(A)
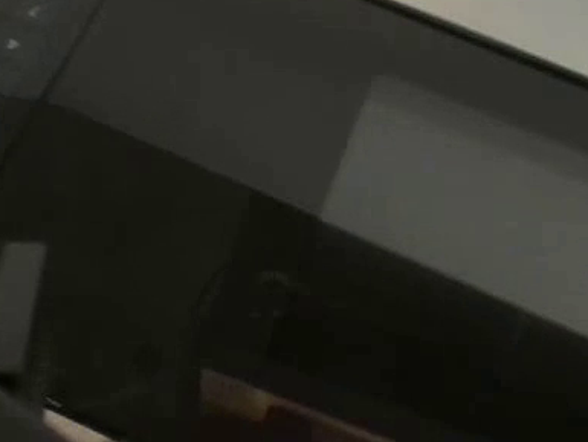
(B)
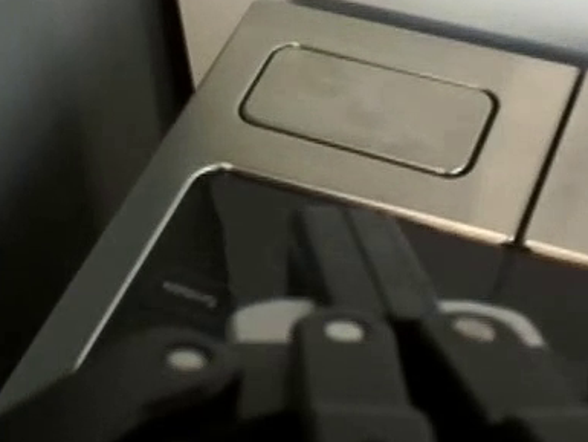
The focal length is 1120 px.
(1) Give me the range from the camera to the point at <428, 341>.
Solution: 13.1 centimeters
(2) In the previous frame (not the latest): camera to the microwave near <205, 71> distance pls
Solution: 34.5 centimeters
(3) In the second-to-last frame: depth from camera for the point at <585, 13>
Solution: 39.3 centimeters
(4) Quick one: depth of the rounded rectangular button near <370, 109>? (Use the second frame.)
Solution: 30.9 centimeters
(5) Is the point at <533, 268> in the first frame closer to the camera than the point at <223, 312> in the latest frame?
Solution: Nope
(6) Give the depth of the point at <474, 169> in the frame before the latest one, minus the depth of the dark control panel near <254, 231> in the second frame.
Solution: 6.5 centimeters
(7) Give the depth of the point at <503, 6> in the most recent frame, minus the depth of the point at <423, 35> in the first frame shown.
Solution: -5.0 centimeters
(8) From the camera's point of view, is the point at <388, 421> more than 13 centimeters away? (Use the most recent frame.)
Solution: Nope
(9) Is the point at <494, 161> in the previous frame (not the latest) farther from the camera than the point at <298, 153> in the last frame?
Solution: Yep
